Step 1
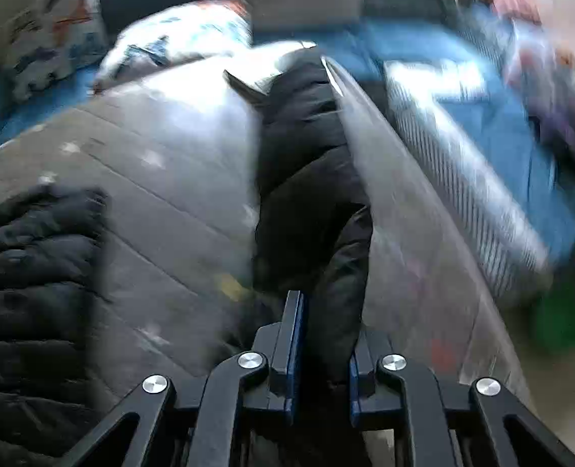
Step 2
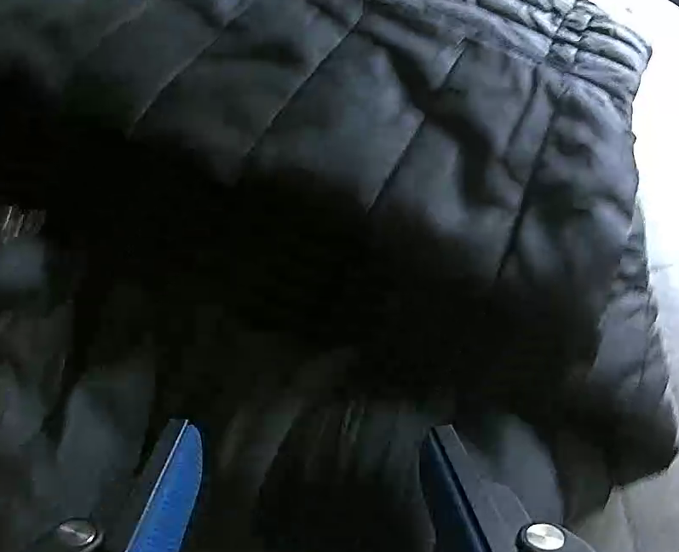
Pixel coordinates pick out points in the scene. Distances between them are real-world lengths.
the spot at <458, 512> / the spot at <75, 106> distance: 188 mm.
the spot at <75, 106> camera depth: 179 mm.
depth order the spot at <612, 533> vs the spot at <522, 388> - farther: The spot at <612, 533>.
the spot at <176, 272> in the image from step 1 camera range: 231 mm.
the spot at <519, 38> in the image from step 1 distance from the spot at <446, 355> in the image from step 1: 1301 mm.
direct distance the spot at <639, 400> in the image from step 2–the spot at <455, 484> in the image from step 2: 132 mm.
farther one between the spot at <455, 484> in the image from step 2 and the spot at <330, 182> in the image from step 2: The spot at <330, 182> in the image from step 2.
